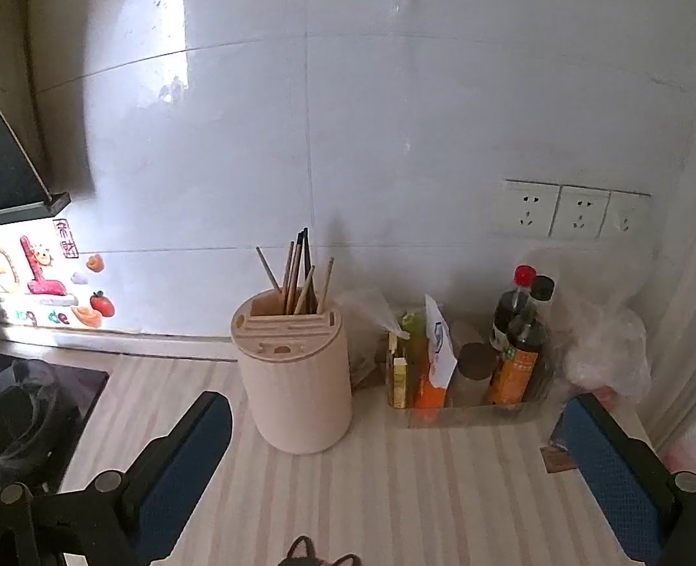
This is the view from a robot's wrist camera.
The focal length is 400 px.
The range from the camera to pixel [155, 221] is 20.8 inches.
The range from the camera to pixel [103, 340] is 25.8 inches.
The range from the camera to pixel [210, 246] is 21.9 inches.
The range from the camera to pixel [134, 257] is 22.1 inches.
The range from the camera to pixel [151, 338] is 26.0 inches.
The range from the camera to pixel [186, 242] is 21.7 inches.
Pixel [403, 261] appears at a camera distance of 22.3 inches.
